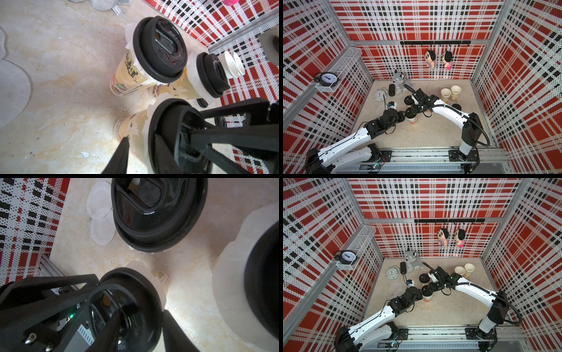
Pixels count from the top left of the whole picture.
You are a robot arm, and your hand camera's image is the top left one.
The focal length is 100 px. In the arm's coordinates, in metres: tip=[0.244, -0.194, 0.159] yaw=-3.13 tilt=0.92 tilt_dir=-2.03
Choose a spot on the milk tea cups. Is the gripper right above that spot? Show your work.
Milk tea cups: pixel (128, 75)
Going straight down, the gripper lands at: (105, 129)
Offset right in the picture ≈ 0.001 m
Offset up in the picture ≈ 0.081 m
Picture right, in the arm's axes = (cos(yaw), sin(yaw)) = (cos(-3.13), sin(-3.13)) = (-1.000, -0.012)
Picture up, in the arm's axes = (-sin(yaw), cos(yaw)) = (0.012, -1.000)
Move = offset right × picture right + offset up × picture up = 0.001 × (-1.000, -0.012) + 0.081 × (0.012, -1.000) = (0.000, -0.081) m
Goal = tip + move = (0.244, -0.194) + (0.000, -0.081) = (0.244, -0.275) m
Length of the move = √(0.000² + (-0.081)²) = 0.081 m
Lined up (within 0.02 m)? 0.081 ≥ 0.02, so no
